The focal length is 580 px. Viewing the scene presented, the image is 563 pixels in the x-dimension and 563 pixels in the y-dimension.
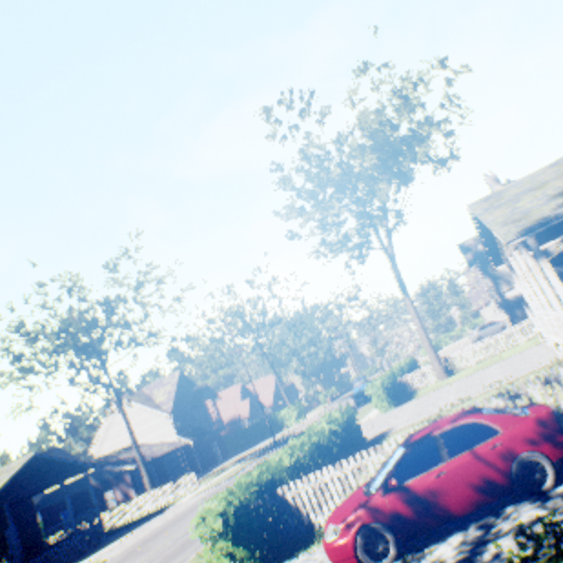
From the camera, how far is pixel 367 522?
35.9 feet

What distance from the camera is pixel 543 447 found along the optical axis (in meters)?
10.6

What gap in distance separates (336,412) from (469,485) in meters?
15.9

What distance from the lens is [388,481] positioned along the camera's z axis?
10.9 metres

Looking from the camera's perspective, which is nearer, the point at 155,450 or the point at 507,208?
the point at 507,208

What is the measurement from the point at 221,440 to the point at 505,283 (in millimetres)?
41870

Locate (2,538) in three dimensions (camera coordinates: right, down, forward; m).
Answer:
(-18.27, 16.40, 41.17)

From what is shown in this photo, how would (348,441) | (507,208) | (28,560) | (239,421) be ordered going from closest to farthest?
(507,208) → (348,441) → (28,560) → (239,421)

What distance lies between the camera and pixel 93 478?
56809 mm

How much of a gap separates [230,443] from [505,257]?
58.6 meters

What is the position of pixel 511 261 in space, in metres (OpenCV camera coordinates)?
(9.20, -0.96, 23.32)

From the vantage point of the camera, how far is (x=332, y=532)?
447 inches

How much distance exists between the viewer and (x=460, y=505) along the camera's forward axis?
10.8 m

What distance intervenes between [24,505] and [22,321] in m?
13.3

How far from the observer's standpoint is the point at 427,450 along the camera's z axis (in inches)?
437

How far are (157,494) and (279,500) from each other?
111ft

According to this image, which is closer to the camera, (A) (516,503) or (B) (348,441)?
(A) (516,503)

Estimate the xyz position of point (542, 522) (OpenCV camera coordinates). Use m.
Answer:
(3.98, 3.57, 9.43)

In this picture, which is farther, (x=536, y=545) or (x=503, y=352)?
(x=503, y=352)

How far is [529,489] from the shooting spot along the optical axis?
10.6 m

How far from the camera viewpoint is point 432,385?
4039cm

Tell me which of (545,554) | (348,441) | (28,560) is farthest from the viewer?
(28,560)

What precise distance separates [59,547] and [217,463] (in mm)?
31888
